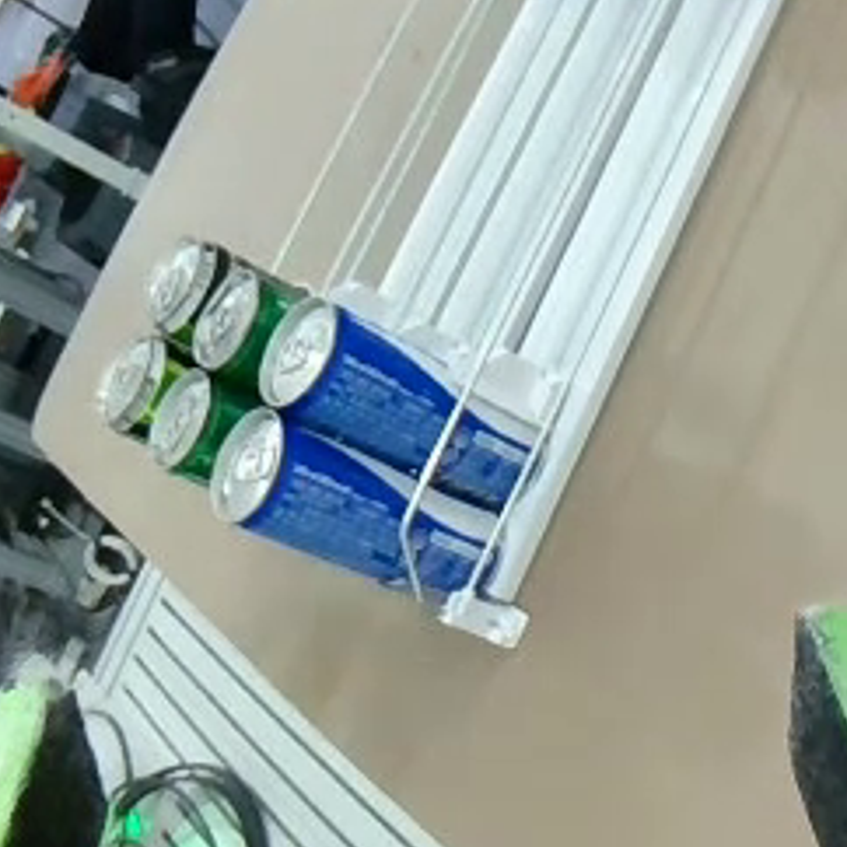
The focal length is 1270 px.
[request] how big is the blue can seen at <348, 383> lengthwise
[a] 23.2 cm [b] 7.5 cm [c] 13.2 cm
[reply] c
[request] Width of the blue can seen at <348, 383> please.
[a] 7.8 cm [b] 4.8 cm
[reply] b
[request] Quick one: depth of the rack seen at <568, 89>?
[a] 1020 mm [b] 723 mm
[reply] b
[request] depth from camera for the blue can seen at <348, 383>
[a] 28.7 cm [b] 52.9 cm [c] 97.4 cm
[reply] b
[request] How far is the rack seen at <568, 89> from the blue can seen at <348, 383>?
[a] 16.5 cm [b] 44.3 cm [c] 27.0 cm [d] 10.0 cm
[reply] c
